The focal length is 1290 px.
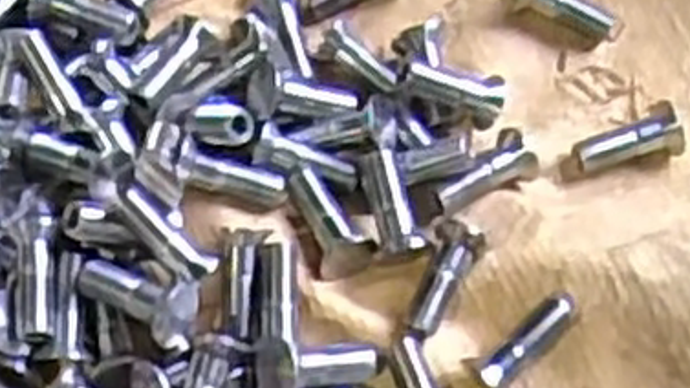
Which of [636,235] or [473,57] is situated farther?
[473,57]

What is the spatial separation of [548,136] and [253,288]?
0.120 m

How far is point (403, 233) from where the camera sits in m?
0.403

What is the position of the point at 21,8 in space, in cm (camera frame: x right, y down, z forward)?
(-11.0, -6.3, 43.7)

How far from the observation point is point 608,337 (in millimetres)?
388

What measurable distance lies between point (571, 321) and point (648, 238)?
3.7 cm

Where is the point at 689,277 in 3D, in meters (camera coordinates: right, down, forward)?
(0.102, 0.025, 0.385)

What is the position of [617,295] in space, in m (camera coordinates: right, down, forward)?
(0.081, 0.030, 0.388)

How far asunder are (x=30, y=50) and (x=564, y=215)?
18.1 centimetres

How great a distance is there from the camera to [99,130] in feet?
1.349

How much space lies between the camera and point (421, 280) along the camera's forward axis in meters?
0.399

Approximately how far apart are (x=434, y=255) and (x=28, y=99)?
0.141 metres

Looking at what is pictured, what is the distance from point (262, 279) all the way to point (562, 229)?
96 millimetres

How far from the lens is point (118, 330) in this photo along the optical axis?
1.291ft

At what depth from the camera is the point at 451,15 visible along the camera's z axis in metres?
0.468

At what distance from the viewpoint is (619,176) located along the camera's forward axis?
0.443 metres

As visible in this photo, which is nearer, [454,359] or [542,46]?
[454,359]

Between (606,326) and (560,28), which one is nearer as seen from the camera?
(606,326)

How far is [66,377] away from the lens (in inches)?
15.13

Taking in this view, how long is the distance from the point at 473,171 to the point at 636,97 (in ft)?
0.248

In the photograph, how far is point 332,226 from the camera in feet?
1.330
